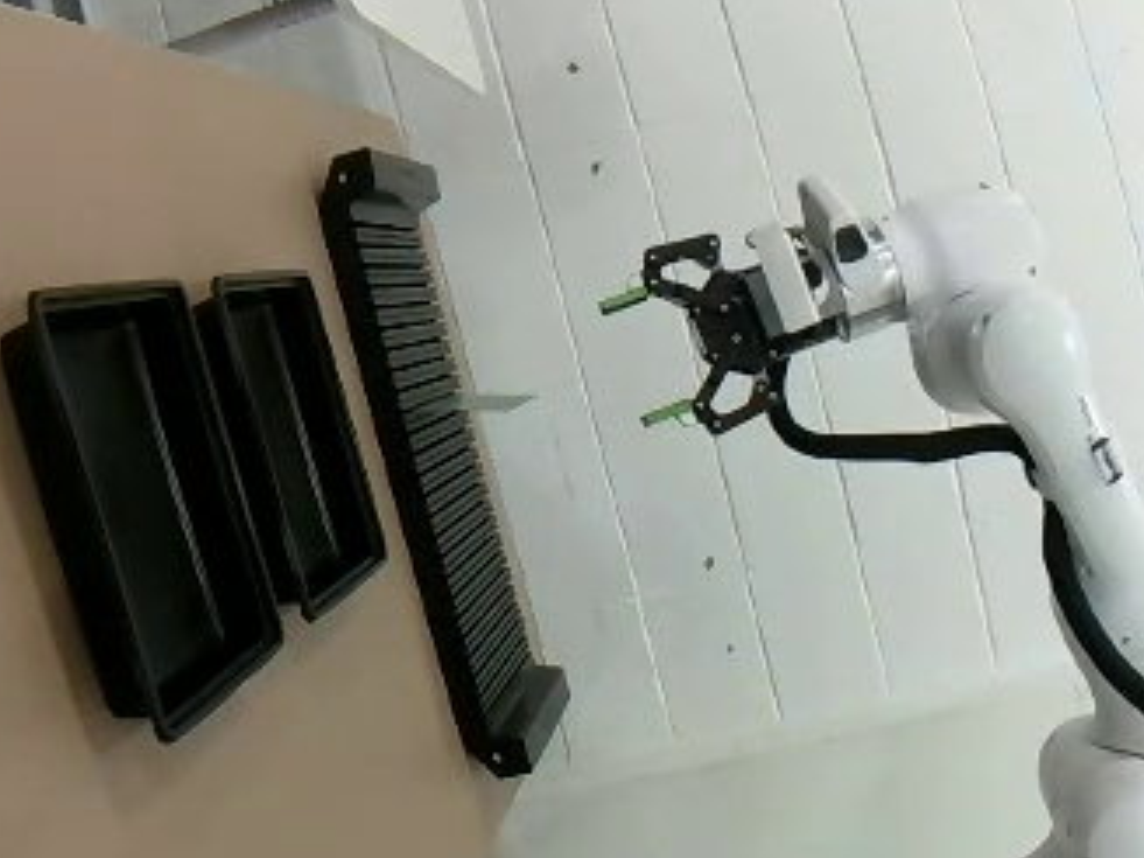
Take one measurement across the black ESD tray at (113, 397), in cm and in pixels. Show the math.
Real size ≈ 18.9 cm
Edges: (82, 290), (204, 714)
Apparent size = sqrt((204 - 82)^2 + (714 - 290)^2) = 441 px
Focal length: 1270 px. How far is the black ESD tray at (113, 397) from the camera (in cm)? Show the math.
Depth = focal length * real size / apparent size = 1270 * 18.9 / 441 = 54.4 cm
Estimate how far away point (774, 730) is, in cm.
212.6
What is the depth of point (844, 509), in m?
2.03
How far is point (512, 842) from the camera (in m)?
2.19
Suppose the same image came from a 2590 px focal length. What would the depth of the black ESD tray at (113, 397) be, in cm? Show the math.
Depth = focal length * real size / apparent size = 2590 * 18.9 / 441 = 111.0 cm
